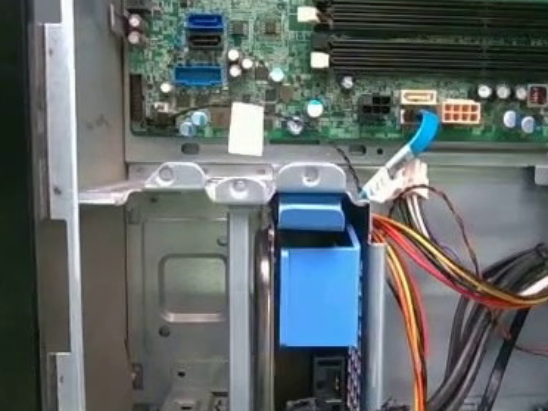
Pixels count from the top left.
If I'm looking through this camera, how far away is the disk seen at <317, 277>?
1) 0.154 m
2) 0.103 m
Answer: 1
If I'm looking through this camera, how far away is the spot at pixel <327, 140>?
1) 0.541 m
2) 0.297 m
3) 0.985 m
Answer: 2
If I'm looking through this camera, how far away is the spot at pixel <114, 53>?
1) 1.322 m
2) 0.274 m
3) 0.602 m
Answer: 2
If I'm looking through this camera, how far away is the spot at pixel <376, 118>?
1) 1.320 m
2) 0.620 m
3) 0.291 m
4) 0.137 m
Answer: 3
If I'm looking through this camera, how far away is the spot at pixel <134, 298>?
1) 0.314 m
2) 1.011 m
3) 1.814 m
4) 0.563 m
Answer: 1
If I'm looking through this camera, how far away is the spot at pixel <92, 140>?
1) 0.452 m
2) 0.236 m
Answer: 2
